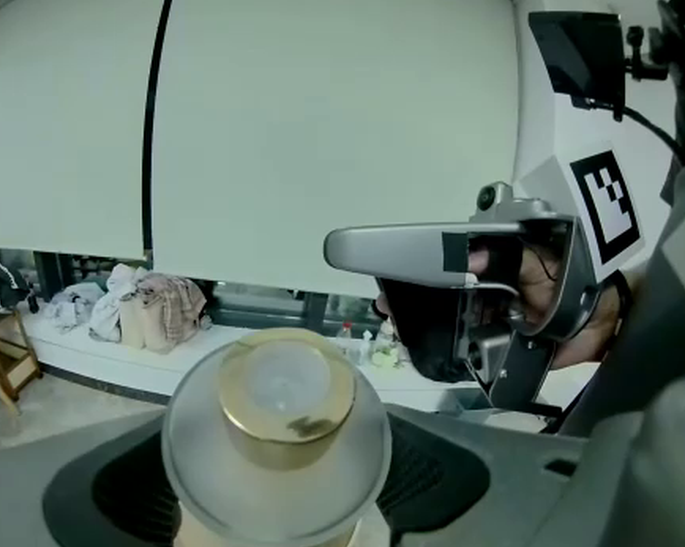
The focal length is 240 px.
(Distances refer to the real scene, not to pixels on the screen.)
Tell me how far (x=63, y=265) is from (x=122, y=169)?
92.7 centimetres

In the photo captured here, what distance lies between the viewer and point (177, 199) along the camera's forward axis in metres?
0.83

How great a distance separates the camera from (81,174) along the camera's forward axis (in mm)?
648

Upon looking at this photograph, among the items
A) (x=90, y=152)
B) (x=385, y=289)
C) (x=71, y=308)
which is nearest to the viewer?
(x=385, y=289)

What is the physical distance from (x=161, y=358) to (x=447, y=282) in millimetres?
1145

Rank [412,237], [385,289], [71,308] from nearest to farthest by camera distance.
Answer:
[412,237], [385,289], [71,308]

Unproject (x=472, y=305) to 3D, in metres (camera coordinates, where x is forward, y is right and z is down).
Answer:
(0.171, 0.095, 0.021)

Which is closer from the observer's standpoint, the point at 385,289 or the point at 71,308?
the point at 385,289

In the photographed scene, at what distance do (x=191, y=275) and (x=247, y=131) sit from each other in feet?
2.21

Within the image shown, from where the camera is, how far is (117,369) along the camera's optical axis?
783 mm

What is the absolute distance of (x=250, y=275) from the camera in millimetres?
1003

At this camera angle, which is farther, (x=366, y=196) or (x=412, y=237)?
(x=366, y=196)

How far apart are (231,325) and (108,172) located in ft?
3.22

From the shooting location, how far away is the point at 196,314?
920 millimetres

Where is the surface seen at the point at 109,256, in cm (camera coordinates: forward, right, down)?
(79.3, -108.8, -11.0)

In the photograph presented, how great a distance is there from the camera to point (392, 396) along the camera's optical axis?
1143 millimetres

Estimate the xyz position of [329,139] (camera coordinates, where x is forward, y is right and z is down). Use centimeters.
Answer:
(92.2, -3.4, -54.6)

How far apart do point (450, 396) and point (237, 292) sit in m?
1.36

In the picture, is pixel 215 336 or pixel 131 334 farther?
pixel 215 336

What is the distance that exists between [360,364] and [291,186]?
85.7 cm

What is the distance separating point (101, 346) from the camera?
719mm

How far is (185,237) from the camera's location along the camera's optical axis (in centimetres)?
88.6

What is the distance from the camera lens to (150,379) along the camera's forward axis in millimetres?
843
